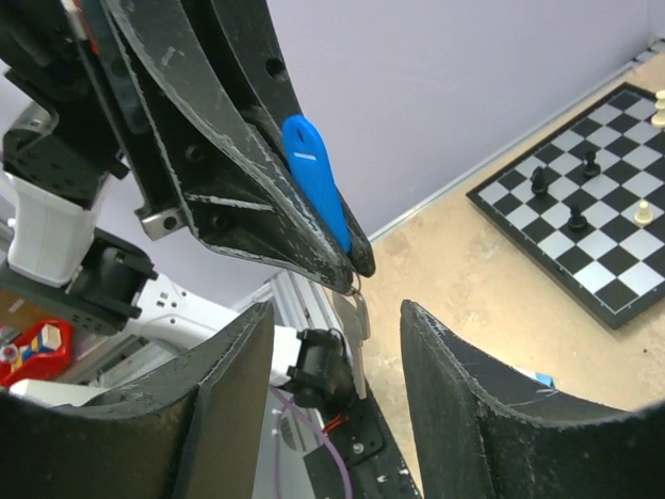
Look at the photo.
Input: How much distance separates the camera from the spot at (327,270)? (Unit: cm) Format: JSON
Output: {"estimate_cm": 15.2}
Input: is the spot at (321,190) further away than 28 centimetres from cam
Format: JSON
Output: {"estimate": false}
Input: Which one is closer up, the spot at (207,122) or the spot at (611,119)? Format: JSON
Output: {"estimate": "spot at (207,122)"}
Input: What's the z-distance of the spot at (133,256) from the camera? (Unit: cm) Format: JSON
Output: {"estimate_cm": 49.4}
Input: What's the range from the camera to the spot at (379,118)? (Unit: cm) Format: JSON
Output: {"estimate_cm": 75.7}
